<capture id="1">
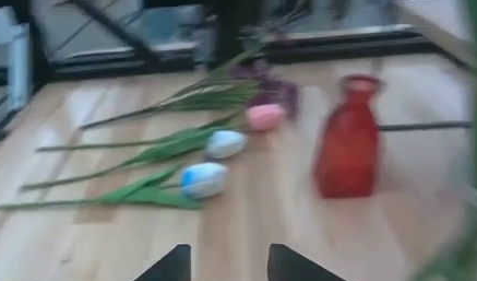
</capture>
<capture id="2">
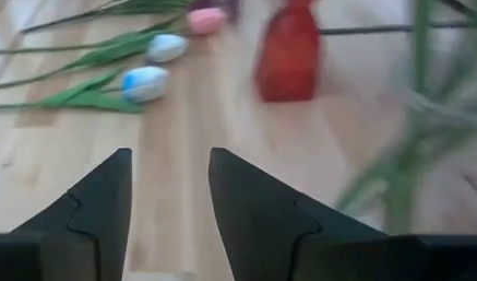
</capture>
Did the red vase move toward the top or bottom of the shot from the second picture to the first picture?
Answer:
bottom
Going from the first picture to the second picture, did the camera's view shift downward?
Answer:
yes
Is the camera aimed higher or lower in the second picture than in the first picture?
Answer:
lower
